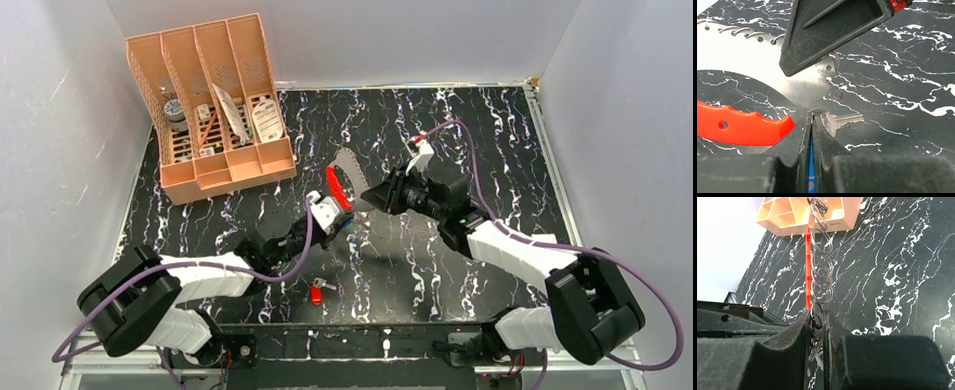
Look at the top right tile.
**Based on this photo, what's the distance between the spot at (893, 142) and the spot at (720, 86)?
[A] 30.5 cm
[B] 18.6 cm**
[A]

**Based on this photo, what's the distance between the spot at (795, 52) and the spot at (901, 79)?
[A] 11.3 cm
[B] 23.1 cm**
[B]

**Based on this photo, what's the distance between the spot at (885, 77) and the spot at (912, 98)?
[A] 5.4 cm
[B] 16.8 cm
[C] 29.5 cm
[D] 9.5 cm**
[A]

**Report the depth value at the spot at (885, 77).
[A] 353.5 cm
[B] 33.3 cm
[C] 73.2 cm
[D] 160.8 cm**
[B]

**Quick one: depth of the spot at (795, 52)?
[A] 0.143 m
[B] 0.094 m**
[A]

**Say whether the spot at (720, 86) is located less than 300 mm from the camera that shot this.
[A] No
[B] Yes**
[A]

